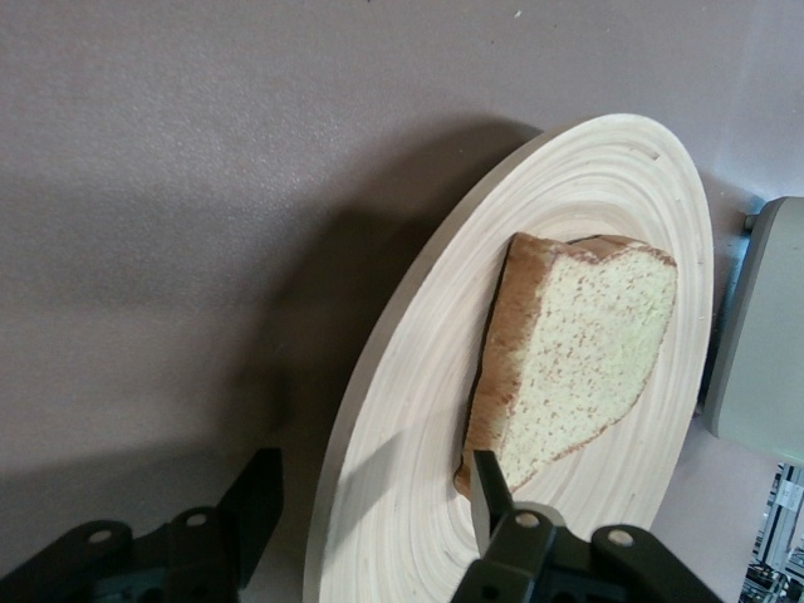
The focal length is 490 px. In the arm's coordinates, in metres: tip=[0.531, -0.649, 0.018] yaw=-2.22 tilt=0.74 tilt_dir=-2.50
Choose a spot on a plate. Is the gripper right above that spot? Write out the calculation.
Plate: pixel (392, 537)
Going straight down, the gripper lands at: (375, 491)
Error right in the picture ≈ 0.005 m
Error up in the picture ≈ -0.020 m
Picture right, in the arm's axes = (cos(yaw), sin(yaw)) = (cos(-2.22), sin(-2.22)) = (-0.605, -0.797)
Picture up, in the arm's axes = (-sin(yaw), cos(yaw)) = (0.797, -0.605)
Move = error right * picture right + error up * picture up = 0.005 * (-0.605, -0.797) + (-0.020) * (0.797, -0.605) = (-0.019, 0.008) m
Goal = tip + move = (0.531, -0.649) + (-0.019, 0.008) = (0.512, -0.641) m
Distance to move = sqrt((-0.019)^2 + 0.008^2) = 0.021 m
Lined up (within 0.02 m)? 0.021 >= 0.02, so no
